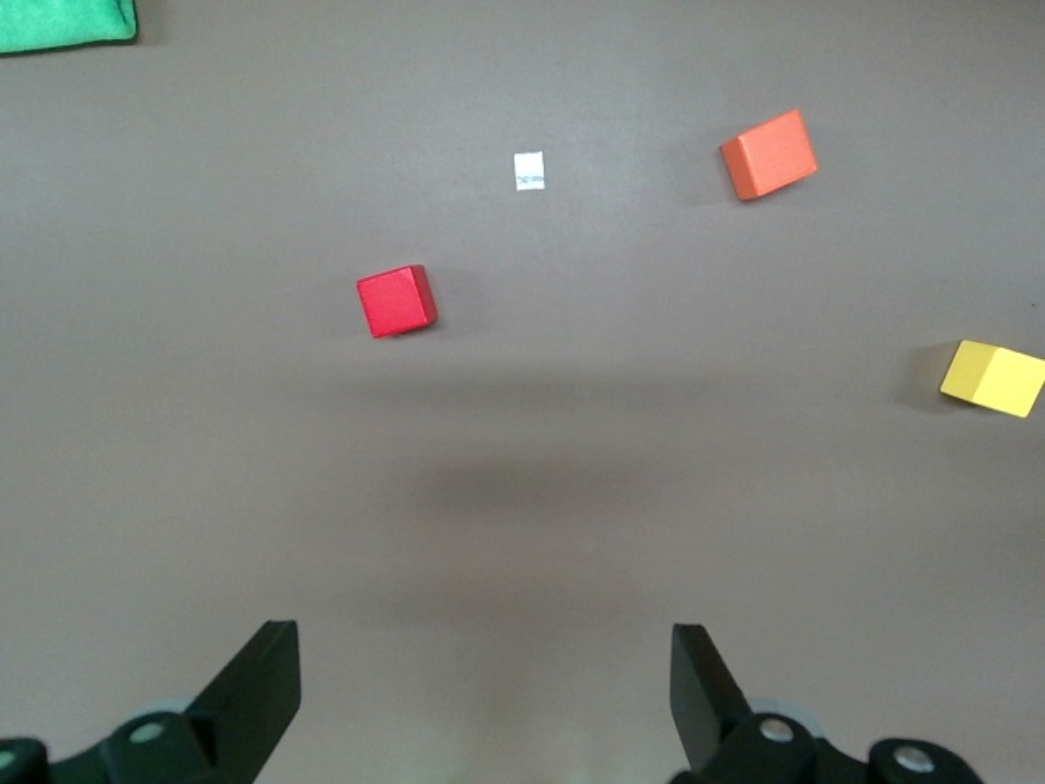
> Is the list [the red block seen at [397, 301], the yellow cube seen at [991, 376]] already sorted by image x from smallest to largest, with x growing rightward?
yes
> After a horizontal flip of the picture, would the yellow cube seen at [991, 376] sit further to the right or left than the red block seen at [397, 301]?
left
